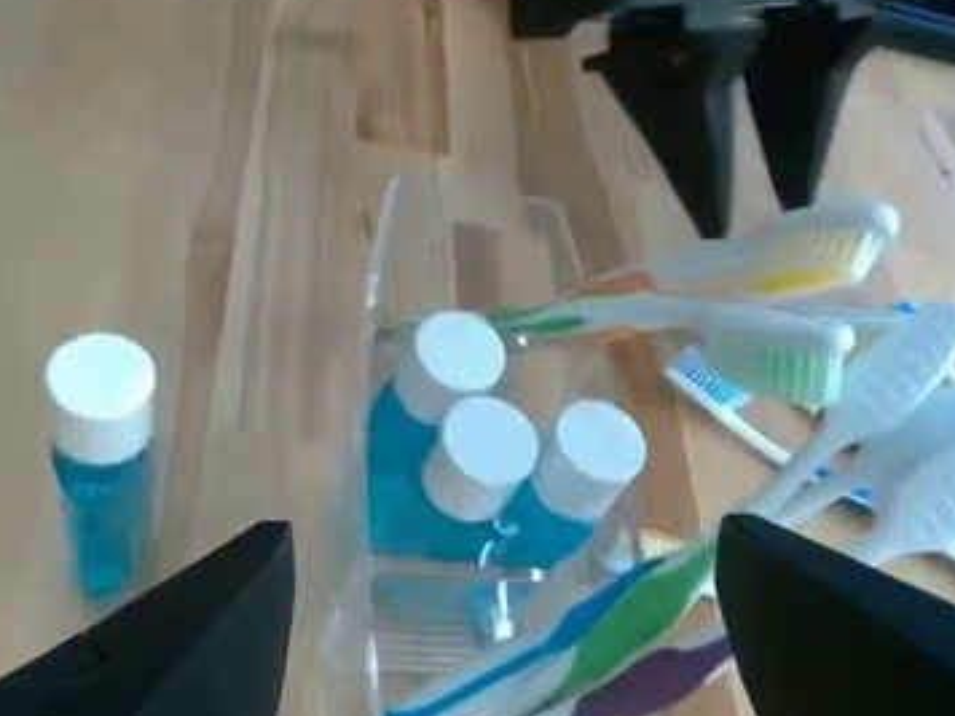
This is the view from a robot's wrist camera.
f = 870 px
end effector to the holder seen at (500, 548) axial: 79 mm
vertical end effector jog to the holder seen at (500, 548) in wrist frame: 47 mm down
